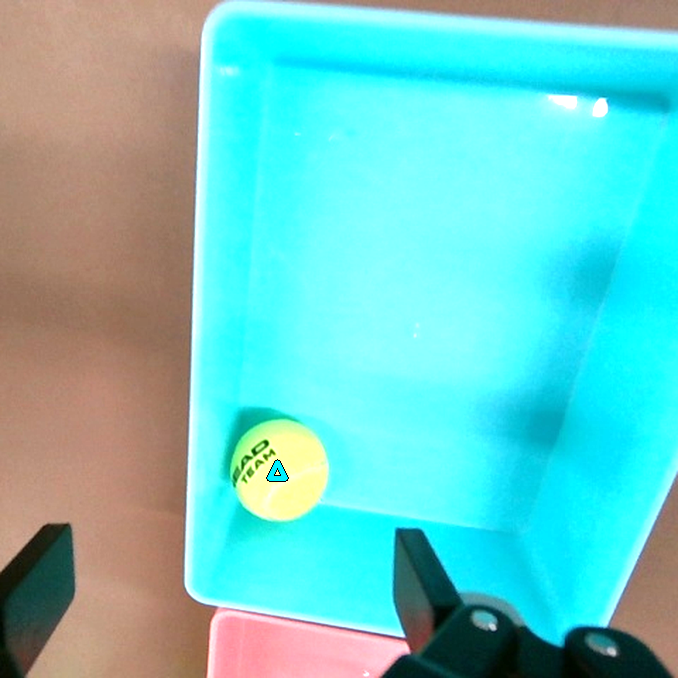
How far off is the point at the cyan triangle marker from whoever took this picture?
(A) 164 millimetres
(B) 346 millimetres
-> (B)
